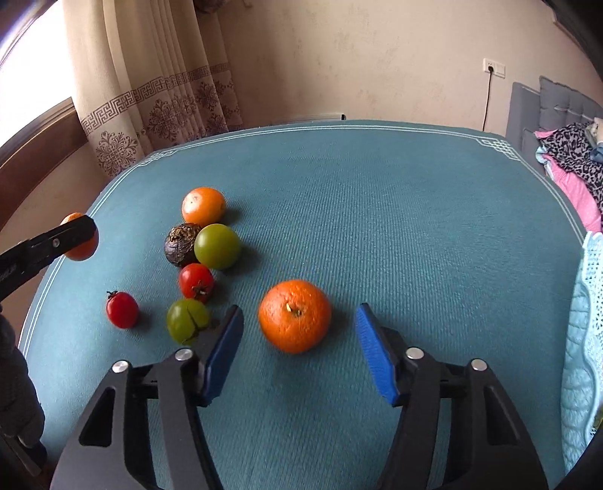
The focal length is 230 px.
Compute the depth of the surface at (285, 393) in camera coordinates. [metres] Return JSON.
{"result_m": 0.108}
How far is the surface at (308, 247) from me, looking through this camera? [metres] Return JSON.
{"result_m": 0.174}
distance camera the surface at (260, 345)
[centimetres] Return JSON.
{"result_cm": 12.9}
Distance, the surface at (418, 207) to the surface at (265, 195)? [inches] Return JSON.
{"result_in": 5.8}
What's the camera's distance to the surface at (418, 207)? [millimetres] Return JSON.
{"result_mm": 185}
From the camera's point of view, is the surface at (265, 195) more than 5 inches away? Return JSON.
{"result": true}
